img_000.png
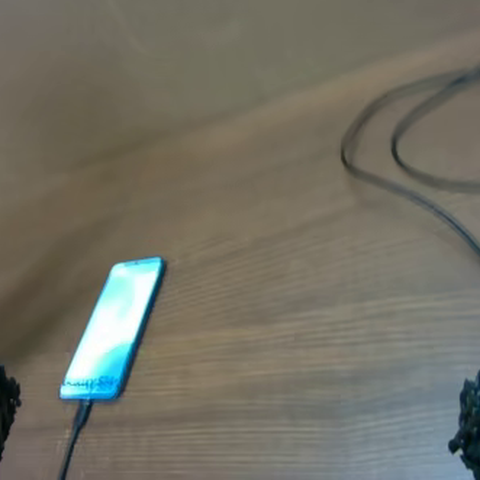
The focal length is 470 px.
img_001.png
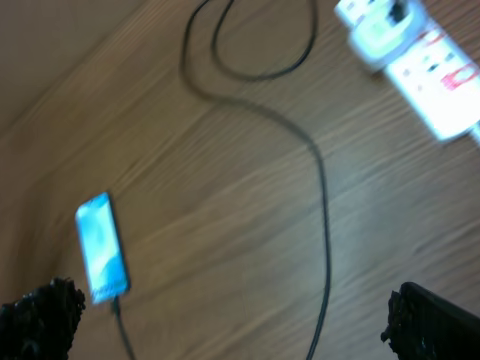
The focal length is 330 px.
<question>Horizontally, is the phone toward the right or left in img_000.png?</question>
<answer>Left</answer>
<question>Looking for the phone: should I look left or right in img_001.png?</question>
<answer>Left</answer>
